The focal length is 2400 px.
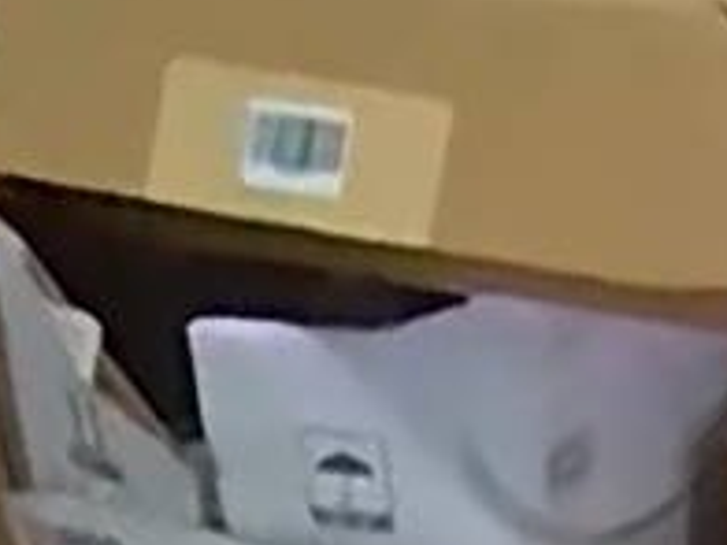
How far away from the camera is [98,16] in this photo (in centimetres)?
89.2

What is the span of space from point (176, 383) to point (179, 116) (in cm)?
10.0

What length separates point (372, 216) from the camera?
31.18 inches

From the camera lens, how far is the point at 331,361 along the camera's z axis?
34.07 inches

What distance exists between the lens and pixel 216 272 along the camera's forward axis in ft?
2.83

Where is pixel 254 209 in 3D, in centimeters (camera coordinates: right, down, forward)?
(-3.7, -2.2, 82.9)

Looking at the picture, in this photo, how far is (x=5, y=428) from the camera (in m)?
1.01

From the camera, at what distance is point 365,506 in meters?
0.89

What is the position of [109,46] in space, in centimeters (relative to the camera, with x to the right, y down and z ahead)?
(-9.2, -8.3, 89.1)

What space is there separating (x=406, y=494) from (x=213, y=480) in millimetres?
79

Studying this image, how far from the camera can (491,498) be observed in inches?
34.64

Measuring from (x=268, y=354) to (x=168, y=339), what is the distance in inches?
1.53

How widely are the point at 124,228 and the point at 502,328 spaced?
5.57 inches

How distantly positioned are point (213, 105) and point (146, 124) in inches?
1.99

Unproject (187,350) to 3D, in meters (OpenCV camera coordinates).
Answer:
(-0.064, 0.028, 0.892)

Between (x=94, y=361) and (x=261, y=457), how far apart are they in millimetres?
71

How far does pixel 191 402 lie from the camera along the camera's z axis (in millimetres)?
906

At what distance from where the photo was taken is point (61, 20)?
0.91m
